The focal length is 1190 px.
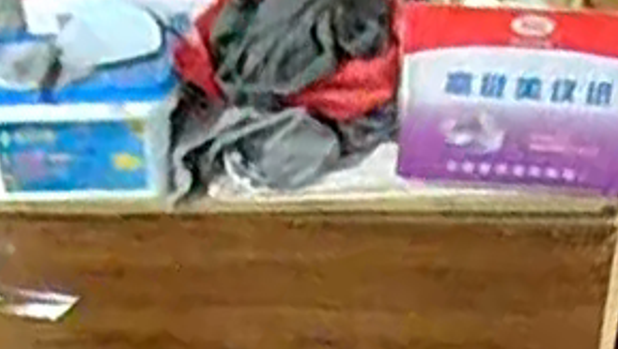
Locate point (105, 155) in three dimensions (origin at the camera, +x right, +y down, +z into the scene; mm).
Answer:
(-222, -21, 1296)

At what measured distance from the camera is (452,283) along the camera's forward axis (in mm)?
1395

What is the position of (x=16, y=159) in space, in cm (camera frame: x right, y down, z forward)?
(-32.4, -1.7, 130.5)

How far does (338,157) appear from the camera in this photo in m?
1.33

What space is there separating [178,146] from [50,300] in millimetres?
267

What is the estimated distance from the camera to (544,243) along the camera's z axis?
136.2 cm

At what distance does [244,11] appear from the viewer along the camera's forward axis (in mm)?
1307

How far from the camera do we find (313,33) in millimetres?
1297

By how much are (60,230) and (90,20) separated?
25.2 centimetres

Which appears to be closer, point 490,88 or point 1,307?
point 490,88

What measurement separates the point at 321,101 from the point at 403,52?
108mm

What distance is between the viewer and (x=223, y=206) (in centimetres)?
133.8

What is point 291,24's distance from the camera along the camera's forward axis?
1.29 m

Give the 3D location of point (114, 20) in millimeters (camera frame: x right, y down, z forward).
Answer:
(-227, -180, 1390)

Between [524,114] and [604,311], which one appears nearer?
[524,114]

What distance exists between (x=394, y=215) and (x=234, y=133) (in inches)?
8.01

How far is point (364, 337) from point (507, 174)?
11.08 inches

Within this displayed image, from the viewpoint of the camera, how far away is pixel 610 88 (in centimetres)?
124.7

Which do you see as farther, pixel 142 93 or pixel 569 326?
pixel 569 326

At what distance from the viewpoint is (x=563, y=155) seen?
1.30 meters

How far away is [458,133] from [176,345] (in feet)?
1.48
